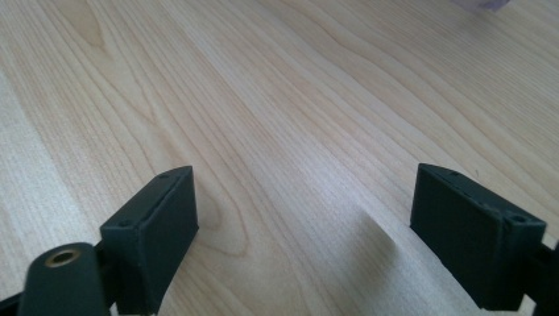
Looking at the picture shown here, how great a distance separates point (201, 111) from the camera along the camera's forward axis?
0.418ft

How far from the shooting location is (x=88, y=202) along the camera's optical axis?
0.336ft

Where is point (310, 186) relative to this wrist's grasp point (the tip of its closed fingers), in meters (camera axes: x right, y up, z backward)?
(0.004, -0.005, -0.004)

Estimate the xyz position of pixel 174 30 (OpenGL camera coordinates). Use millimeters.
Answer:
(-55, 67, -149)

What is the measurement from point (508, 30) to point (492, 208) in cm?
19.2

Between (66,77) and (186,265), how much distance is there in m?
0.101

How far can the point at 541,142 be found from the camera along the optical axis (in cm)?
14.5

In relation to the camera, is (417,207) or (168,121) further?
(168,121)

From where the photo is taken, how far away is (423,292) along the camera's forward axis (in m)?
0.102

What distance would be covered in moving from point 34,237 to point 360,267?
11.2 cm

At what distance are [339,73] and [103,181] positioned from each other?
0.391ft

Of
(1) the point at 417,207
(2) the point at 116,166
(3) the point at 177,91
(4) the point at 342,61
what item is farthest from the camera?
(4) the point at 342,61

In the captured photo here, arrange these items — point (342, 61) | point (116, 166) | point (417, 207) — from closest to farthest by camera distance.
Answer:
point (417, 207), point (116, 166), point (342, 61)

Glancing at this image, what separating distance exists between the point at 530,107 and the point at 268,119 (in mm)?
146

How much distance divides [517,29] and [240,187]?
0.711 ft

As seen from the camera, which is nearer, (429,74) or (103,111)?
(103,111)

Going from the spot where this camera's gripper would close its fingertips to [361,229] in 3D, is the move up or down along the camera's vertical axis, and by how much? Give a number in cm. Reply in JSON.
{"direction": "down", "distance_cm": 2.1}

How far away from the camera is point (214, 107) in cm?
12.9

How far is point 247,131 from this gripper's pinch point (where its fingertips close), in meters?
0.032

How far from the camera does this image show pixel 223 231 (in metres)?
0.104

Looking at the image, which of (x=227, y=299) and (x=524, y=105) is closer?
(x=227, y=299)

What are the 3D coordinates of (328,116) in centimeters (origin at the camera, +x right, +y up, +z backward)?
(2.4, 2.0, -13.5)

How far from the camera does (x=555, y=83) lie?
169 millimetres

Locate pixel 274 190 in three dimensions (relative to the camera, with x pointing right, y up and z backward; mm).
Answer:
(-2, -13, -114)

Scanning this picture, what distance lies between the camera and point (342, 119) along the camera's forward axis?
0.444 ft

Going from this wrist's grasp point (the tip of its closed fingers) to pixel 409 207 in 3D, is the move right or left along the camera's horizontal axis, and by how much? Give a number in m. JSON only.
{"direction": "right", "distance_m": 0.045}

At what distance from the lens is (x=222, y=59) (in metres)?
0.144
